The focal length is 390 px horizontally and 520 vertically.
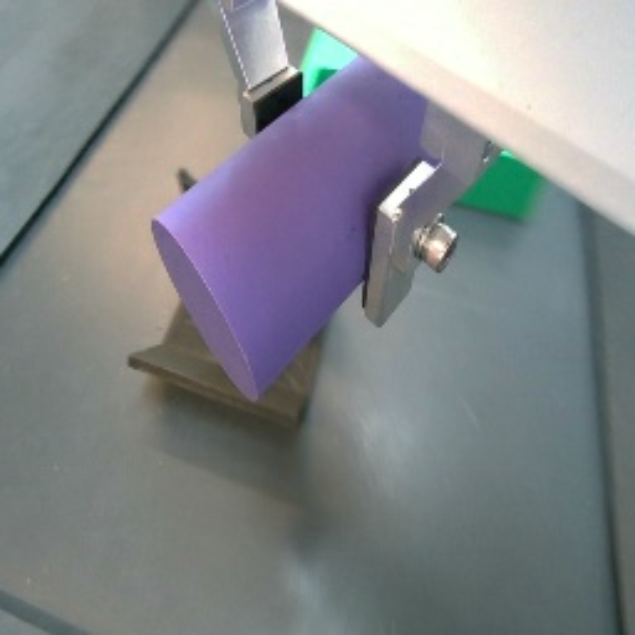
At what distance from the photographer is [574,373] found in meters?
0.29

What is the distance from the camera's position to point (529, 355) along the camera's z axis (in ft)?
0.99

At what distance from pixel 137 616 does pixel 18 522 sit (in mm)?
97

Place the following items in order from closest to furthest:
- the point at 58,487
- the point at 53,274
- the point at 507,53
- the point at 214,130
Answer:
the point at 507,53 < the point at 58,487 < the point at 53,274 < the point at 214,130

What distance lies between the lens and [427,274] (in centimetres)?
33.5

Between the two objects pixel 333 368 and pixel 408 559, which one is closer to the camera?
pixel 408 559

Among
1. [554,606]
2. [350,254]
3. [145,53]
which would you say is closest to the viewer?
[350,254]

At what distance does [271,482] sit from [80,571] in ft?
0.41

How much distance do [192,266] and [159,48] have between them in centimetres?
48.0

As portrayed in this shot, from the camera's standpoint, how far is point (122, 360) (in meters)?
0.30

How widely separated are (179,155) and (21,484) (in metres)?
0.26

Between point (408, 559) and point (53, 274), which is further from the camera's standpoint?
point (53, 274)

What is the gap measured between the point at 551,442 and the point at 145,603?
281 mm

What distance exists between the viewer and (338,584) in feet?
0.78

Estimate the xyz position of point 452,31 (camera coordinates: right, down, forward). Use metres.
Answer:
(0.025, -0.037, 0.067)

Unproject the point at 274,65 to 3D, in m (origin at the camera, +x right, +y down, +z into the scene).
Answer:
(-0.013, -0.069, 0.140)

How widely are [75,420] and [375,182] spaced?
0.868 feet

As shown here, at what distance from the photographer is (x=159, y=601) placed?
0.23m

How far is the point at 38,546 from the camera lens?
0.806 ft

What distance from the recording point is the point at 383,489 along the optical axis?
259 mm

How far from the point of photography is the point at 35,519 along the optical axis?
0.25 meters

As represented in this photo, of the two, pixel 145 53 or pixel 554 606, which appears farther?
pixel 145 53

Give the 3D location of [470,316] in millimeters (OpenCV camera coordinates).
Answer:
(131, -1, 317)
